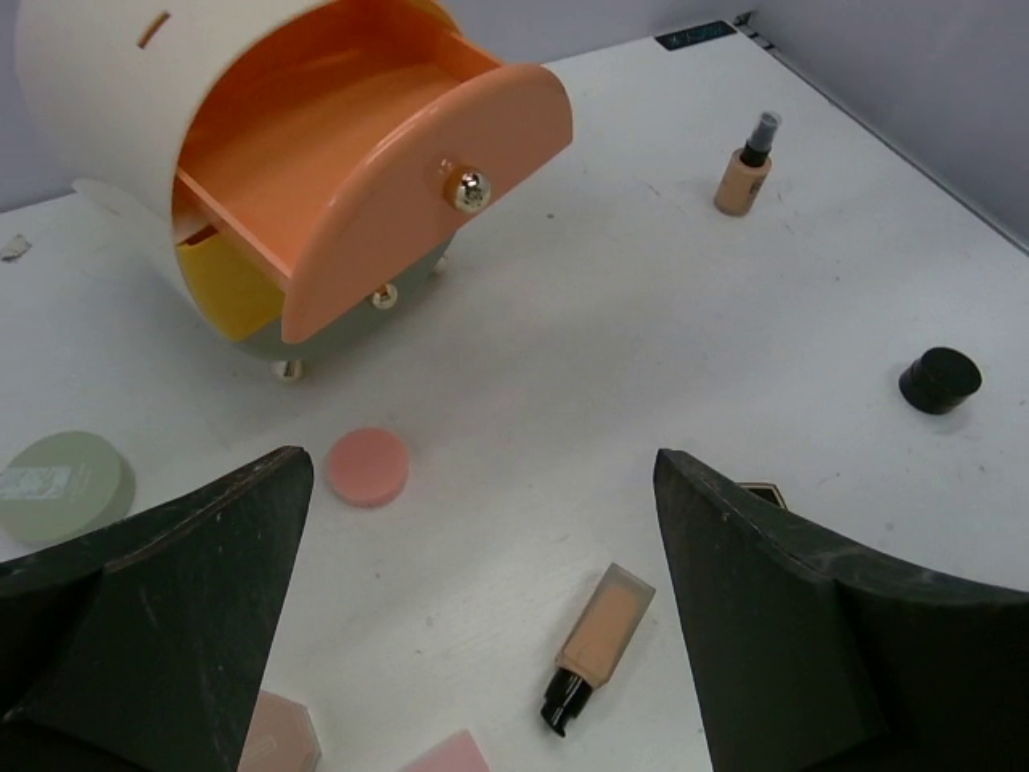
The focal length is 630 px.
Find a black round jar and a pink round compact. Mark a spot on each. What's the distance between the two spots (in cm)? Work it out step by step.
Black round jar: pixel (941, 380), depth ≈ 47.8 cm
Pink round compact: pixel (367, 467), depth ≈ 43.5 cm
Offset in the image plane ≈ 43.3 cm
Depth offset = 47.8 − 43.5 = 4.3 cm
Distance = √(offset in the image plane² + depth offset²) = √(43.3² + 4.3²) = 43.5 cm
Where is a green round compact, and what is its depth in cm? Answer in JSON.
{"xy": [63, 483], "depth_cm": 40.3}
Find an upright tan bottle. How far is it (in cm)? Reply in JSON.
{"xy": [745, 166], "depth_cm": 56.4}
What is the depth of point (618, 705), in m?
0.379
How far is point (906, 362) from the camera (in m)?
0.523
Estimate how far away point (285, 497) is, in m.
0.135
